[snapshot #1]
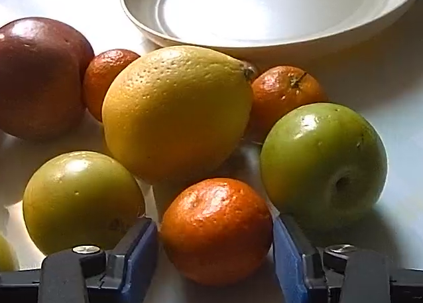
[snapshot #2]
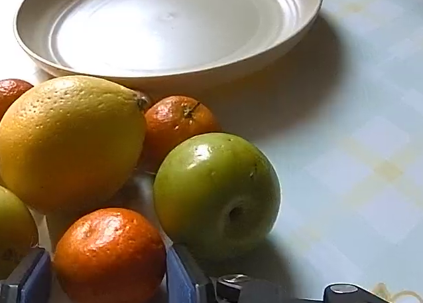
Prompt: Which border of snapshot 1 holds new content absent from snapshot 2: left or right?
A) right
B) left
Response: B) left

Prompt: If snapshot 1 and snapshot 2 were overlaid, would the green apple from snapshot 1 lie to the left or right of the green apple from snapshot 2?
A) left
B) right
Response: B) right

